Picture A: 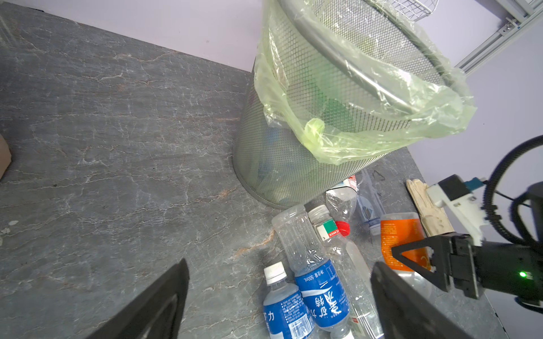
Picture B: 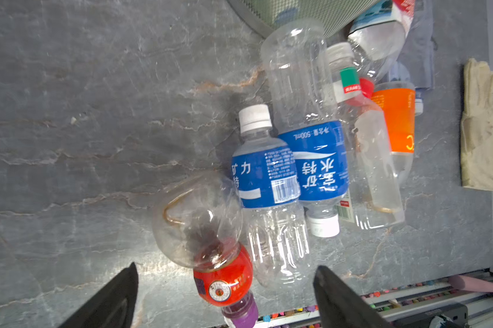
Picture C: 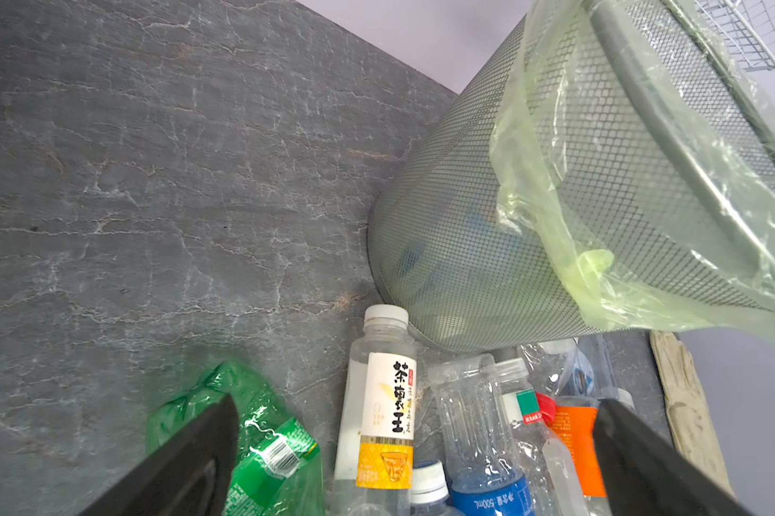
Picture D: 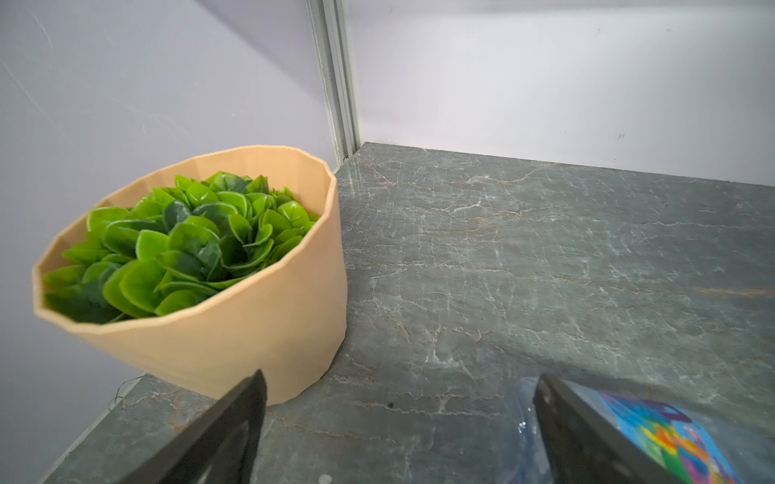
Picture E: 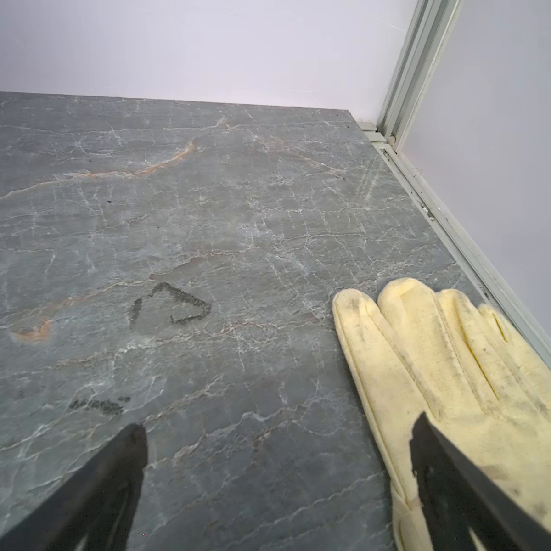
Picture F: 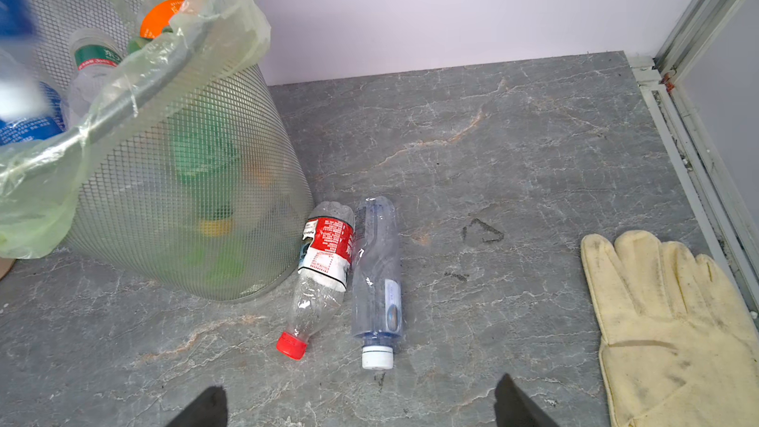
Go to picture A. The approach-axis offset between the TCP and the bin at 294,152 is 16.2 centimetres.
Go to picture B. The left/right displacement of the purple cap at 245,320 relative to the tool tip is 2.3 centimetres right.
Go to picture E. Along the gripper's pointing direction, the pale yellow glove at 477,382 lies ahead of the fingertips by 7.1 centimetres.
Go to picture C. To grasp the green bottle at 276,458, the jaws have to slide left.
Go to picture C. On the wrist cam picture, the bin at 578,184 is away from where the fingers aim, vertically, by 2.2 centimetres up.
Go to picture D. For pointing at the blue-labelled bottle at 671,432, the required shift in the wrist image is down.
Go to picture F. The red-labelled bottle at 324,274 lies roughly 26.3 centimetres from the fingertips.
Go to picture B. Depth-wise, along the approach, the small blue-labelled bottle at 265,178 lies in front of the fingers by 8.4 centimetres.
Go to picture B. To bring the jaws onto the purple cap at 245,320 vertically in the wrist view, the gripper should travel 10.6 centimetres down.
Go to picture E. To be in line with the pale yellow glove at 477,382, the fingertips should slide 11.9 centimetres right.
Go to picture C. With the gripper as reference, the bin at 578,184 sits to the right.
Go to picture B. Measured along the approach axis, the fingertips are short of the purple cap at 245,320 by 3.8 centimetres.
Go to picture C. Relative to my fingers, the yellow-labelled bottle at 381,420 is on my left.
